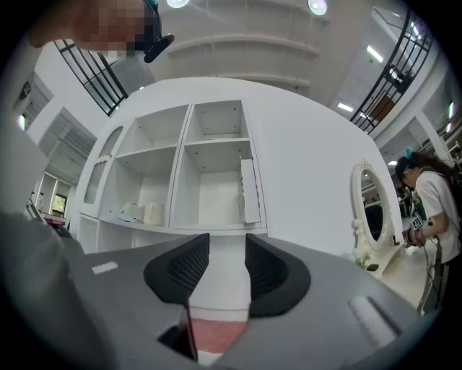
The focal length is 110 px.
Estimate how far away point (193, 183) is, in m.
0.49
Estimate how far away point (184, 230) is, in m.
0.29
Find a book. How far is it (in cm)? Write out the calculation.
Pixel: (247, 190)
Opposite edges: (247, 159), (252, 223)
Span in pixels = sqrt((252 - 247)**2 + (223 - 159)**2) = 64 px
Actual span ~ 15.9 cm
Distance = focal length * actual span / span in pixels = 110 * 15.9 / 64 = 27.3 cm
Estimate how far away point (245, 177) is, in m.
0.27
